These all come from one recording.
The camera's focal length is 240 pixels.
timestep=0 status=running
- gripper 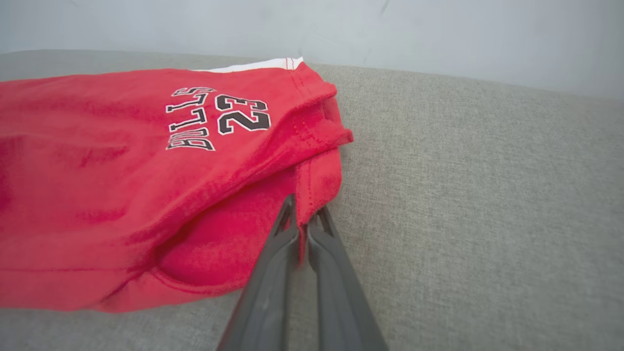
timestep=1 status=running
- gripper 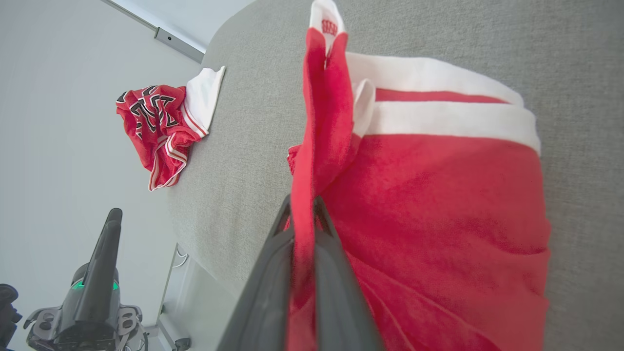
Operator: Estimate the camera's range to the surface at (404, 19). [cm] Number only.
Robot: 19.4
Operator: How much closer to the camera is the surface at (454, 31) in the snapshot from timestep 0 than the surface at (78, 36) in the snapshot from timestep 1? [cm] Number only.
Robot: 33.9
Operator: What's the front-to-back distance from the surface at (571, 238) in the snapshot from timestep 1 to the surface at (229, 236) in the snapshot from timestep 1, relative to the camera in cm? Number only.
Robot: 20.5
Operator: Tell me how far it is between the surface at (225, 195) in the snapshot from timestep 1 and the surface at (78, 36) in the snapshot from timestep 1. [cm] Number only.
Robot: 71.7
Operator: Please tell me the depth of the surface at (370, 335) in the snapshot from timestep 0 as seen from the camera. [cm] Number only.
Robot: 5.0
